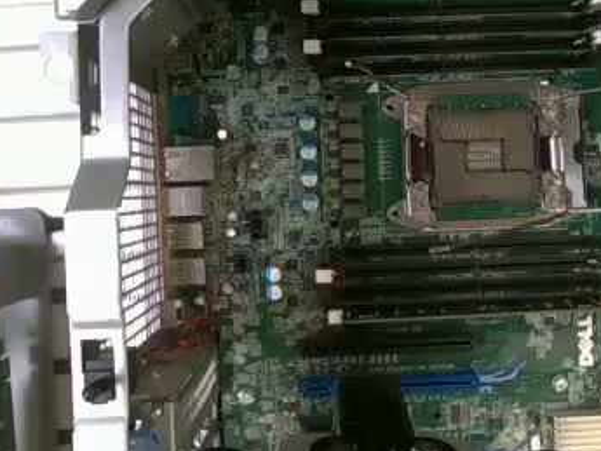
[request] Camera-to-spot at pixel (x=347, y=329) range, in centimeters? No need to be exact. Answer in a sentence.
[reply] I'd estimate 36 centimeters.
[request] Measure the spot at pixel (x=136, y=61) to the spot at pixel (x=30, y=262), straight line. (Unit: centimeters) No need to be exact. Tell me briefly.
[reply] Looks like 16 centimeters.
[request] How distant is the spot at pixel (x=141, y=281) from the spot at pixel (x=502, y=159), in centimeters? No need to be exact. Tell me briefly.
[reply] Roughly 19 centimeters.
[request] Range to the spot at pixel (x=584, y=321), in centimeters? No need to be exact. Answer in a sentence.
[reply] It's 36 centimeters away.
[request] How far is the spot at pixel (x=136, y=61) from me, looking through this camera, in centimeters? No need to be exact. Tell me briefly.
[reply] Roughly 27 centimeters.
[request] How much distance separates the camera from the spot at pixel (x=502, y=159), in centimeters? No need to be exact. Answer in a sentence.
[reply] It's 35 centimeters away.
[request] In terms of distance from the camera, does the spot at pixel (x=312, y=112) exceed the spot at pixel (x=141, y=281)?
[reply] yes
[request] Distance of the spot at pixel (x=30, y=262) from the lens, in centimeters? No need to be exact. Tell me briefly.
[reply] 38 centimeters, roughly.
